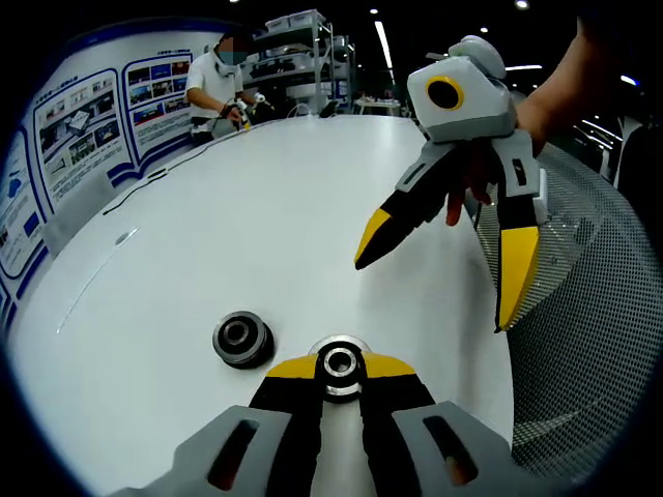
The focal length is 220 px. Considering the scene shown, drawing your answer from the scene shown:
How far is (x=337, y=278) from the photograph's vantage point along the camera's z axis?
19.5 cm

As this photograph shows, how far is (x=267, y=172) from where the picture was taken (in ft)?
1.386

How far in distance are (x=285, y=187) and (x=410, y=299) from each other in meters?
0.274

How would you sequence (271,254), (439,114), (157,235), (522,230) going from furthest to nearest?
(157,235) → (271,254) → (439,114) → (522,230)

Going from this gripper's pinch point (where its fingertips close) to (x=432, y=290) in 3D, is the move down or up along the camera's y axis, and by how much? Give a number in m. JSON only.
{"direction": "up", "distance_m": 0.027}

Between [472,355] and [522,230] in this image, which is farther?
[472,355]

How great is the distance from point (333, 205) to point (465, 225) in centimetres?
18.2

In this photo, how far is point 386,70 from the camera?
146.27 inches

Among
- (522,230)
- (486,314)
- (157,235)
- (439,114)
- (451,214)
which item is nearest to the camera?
(522,230)

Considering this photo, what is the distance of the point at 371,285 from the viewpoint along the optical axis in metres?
0.187

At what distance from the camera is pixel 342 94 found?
2767mm

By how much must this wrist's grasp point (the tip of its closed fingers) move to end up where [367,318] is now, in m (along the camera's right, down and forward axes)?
(0.021, -0.009, 0.047)

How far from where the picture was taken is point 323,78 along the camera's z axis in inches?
81.45

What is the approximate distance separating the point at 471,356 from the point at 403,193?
0.136 m

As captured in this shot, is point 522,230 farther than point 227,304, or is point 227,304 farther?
point 227,304

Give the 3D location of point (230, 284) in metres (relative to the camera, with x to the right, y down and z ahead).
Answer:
(-0.101, 0.029, 0.194)

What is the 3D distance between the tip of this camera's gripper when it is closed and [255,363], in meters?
0.062

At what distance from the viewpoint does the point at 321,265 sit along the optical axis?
0.681 feet

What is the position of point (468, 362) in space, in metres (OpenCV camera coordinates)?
(0.097, 0.079, 0.124)

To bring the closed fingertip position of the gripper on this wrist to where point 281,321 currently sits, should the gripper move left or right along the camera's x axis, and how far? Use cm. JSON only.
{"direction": "left", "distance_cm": 4.6}

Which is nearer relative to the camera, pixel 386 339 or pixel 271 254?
pixel 386 339

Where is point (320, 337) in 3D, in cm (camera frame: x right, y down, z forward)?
(-1.1, 6.0, 15.2)

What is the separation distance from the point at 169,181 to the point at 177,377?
629 mm

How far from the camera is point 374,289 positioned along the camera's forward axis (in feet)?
0.602

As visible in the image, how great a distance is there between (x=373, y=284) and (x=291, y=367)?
0.380 ft

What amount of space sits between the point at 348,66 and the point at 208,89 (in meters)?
2.520

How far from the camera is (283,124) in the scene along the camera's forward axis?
1.071 metres
